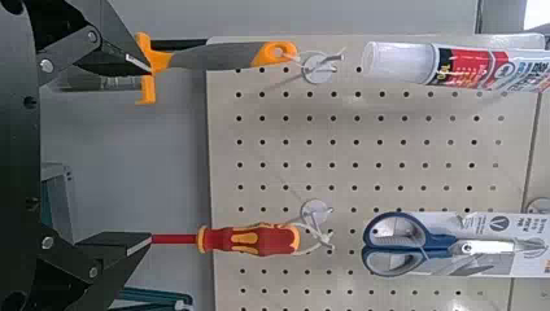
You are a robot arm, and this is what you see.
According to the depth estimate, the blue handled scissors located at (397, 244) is 29.5 cm from the camera.
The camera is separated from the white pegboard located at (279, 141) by 35.1 cm.
